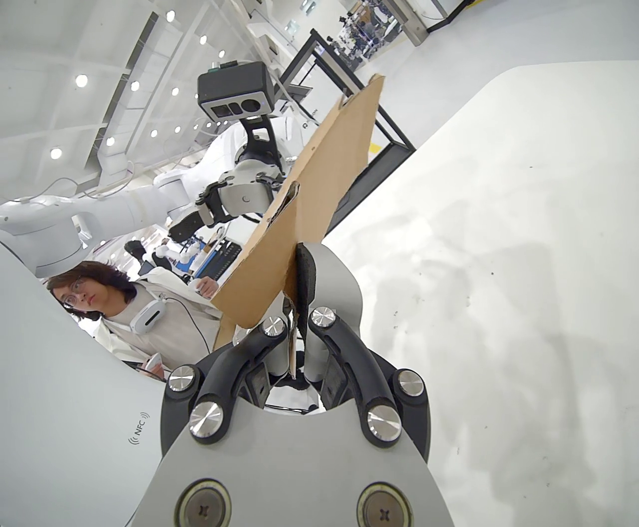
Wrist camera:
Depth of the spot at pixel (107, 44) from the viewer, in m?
3.081 meters
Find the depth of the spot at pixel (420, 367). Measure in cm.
26.2 centimeters
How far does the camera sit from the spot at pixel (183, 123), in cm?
524.7 centimeters
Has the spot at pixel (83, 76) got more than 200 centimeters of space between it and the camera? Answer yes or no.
Yes
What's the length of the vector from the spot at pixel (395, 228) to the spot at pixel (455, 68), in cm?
275.3 centimeters
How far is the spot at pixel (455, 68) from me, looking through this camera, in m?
2.111 meters
